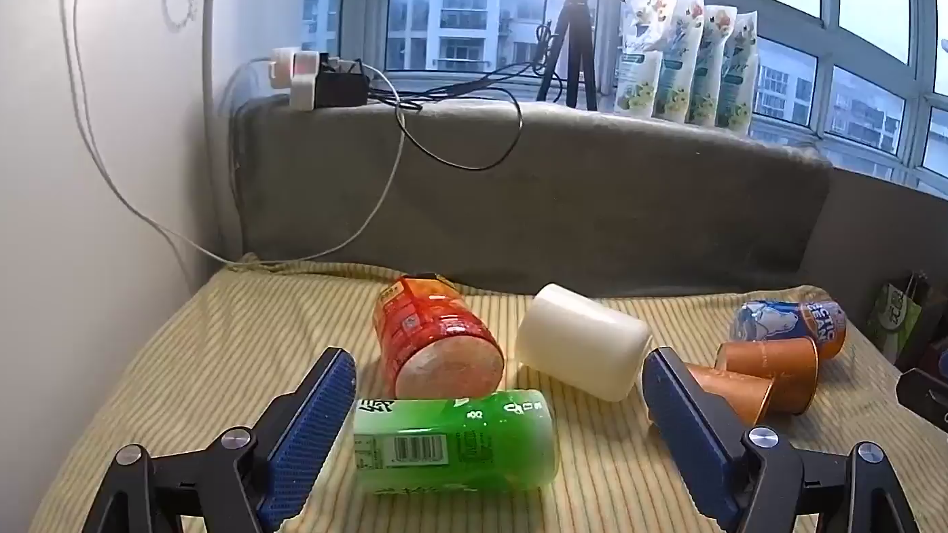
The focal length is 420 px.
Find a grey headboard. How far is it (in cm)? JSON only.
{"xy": [599, 206], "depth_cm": 48.1}
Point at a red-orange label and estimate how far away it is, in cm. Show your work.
Pixel: (418, 313)
Edges: (380, 342), (465, 306)
Apparent size = √((465 − 380)² + (342 − 306)²) = 92 px
Actual size ≈ 6.6 cm
Distance from the camera = focal length × actual size ÷ apparent size = 420 × 6.6 ÷ 92 = 30.1 cm
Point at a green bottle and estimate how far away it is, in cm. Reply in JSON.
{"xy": [498, 441], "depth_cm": 21.0}
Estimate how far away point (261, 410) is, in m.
0.26
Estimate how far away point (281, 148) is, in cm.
44.6
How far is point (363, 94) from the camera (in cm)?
45.3
